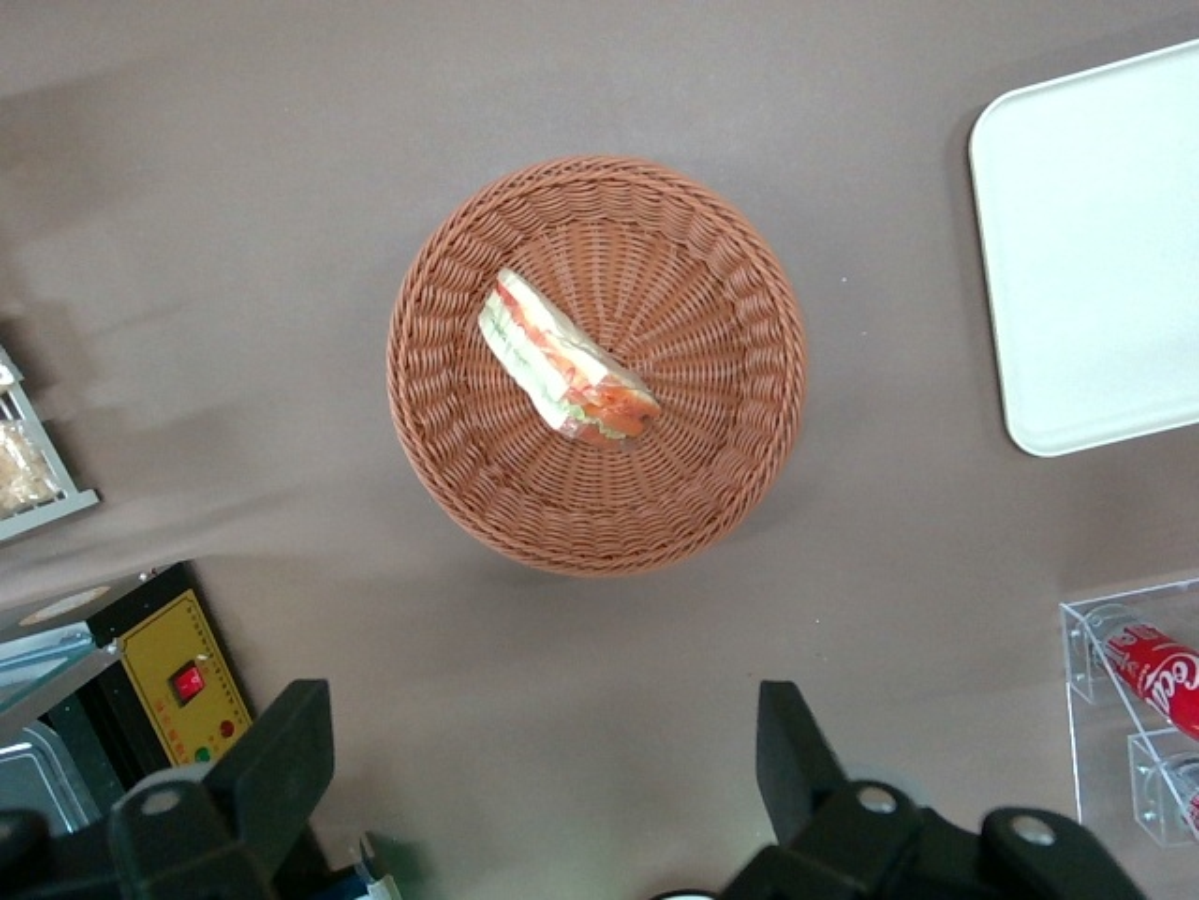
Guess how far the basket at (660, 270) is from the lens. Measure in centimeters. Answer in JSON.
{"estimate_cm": 52.7}
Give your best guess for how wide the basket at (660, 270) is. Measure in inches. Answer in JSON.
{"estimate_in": 11.4}
